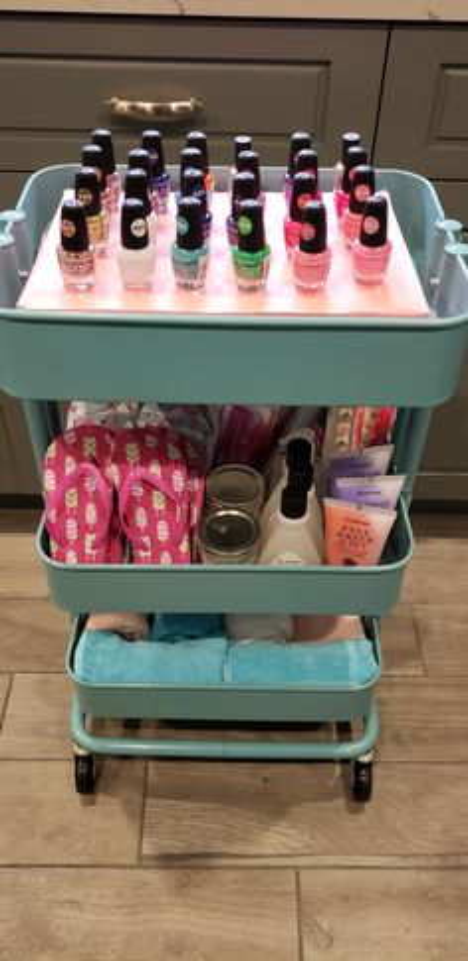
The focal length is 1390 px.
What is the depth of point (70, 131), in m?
1.654
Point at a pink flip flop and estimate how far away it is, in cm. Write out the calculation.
Pixel: (82, 498)
Edge pixels: (76, 428), (86, 563)
Apparent size = sqrt((86 - 76)^2 + (563 - 428)^2) = 135 px
True size ≈ 13.9 cm
Distance = focal length * true size / apparent size = 1390 * 13.9 / 135 = 143.1 cm
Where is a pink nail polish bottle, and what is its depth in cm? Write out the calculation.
Pixel: (312, 250)
Edge pixels: (310, 292), (316, 201)
Apparent size = sqrt((316 - 310)^2 + (292 - 201)^2) = 91 px
True size ≈ 8.2 cm
Distance = focal length * true size / apparent size = 1390 * 8.2 / 91 = 125.3 cm
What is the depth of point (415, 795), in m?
1.769
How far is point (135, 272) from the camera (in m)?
1.268
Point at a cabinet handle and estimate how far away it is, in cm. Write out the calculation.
Pixel: (153, 109)
Edge pixels: (106, 106), (201, 109)
Apparent size = sqrt((201 - 106)^2 + (109 - 106)^2) = 95 px
True size ≈ 11.0 cm
Distance = focal length * true size / apparent size = 1390 * 11.0 / 95 = 160.9 cm
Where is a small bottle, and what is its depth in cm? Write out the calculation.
Pixel: (76, 248)
Edge pixels: (70, 201), (80, 290)
Apparent size = sqrt((80 - 70)^2 + (290 - 201)^2) = 90 px
True size ≈ 8.1 cm
Distance = focal length * true size / apparent size = 1390 * 8.1 / 90 = 125.1 cm
